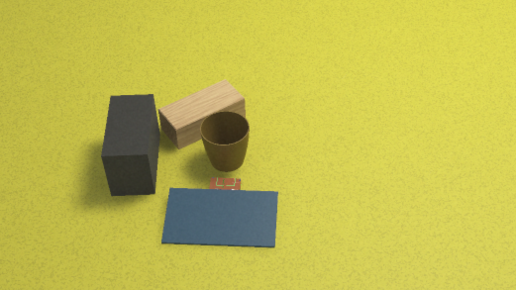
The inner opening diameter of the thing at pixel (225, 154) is 0.07 m.
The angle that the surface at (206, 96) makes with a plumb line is 90°.
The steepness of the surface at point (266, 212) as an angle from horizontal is 8°.
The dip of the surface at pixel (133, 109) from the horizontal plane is 0°.
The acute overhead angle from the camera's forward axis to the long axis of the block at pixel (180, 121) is 58°.
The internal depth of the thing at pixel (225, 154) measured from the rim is 0.06 m.
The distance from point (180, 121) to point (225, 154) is 0.10 m.
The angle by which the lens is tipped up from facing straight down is 44°.
